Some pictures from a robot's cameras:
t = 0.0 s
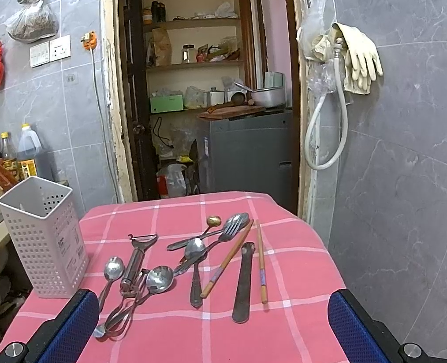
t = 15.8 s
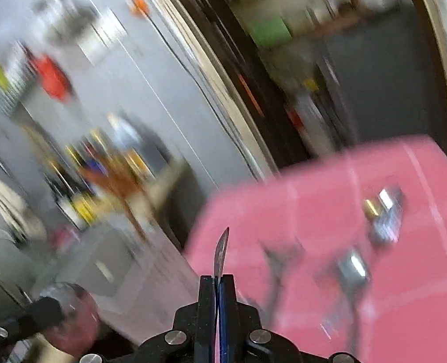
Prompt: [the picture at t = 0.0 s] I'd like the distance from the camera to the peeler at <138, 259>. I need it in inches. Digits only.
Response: 16.5

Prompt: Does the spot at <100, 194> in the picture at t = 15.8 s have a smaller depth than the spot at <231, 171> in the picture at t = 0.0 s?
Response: yes

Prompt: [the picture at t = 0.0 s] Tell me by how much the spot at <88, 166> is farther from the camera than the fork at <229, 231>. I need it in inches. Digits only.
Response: 16.2

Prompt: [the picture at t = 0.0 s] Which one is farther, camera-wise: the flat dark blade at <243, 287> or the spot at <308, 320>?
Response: flat dark blade at <243, 287>

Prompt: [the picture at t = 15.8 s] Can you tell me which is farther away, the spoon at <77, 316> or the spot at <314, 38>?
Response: spot at <314, 38>

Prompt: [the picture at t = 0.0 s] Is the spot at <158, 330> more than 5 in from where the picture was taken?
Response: yes

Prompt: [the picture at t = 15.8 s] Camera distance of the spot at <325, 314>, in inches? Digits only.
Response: 10.0

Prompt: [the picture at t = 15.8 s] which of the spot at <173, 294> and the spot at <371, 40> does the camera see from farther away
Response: spot at <371, 40>

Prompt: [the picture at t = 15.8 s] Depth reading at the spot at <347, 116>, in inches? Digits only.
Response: 48.8

